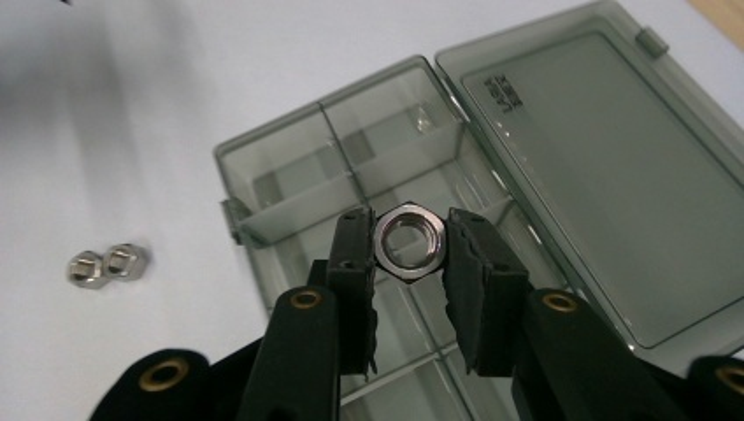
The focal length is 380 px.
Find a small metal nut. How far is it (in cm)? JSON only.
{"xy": [86, 276], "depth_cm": 23.4}
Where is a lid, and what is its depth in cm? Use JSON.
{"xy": [606, 134], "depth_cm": 22.9}
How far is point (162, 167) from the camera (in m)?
0.26
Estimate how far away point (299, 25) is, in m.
0.29
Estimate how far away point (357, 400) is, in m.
0.20
